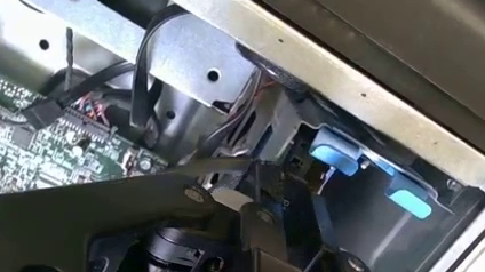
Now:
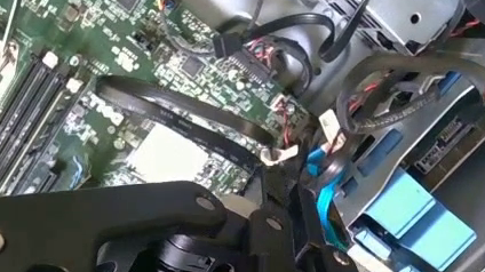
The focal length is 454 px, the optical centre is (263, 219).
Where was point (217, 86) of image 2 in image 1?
[58, 152]
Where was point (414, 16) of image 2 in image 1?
[212, 73]
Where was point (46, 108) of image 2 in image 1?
out of view
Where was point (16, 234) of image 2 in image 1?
on the gripper
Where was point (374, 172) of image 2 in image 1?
hidden
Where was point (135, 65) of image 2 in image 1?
out of view
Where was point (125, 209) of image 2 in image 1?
on the gripper
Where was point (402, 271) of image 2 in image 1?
out of view
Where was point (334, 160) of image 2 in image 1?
hidden
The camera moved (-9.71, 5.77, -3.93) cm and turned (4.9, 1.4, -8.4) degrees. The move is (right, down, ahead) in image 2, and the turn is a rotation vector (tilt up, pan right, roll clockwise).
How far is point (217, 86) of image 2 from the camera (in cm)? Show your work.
Same point in image 1: (58, 152)
Lens distortion: small
With the camera's turn undone = (58, 152) rotated by (-4.9, -1.4, 8.4) degrees = (56, 161)
Parallax in x = 56 - 217 = -161 px
Pixels from centre = 56 - 263 = -207 px
Depth = (focal length * move right - pixels from centre * move ahead) / parallax = (454 * (-9.71) - (-207) * (-3.93)) / (-161) = (-4408.34 - 813.51) / (-161) = -5221.85 / (-161) = 32.4 cm
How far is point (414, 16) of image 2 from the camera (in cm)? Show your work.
Same point in image 1: (212, 73)
Lens distortion: small
With the camera's turn undone = (212, 73) rotated by (-4.9, -1.4, 8.4) degrees = (221, 108)
Parallax in x = 221 - 414 = -193 px
Pixels from centre = 221 - 263 = -42 px
Depth = (focal length * move right - pixels from centre * move ahead) / parallax = (454 * (-9.71) - (-42) * (-3.93)) / (-193) = (-4408.34 - 165.06) / (-193) = -4573.4 / (-193) = 23.7 cm
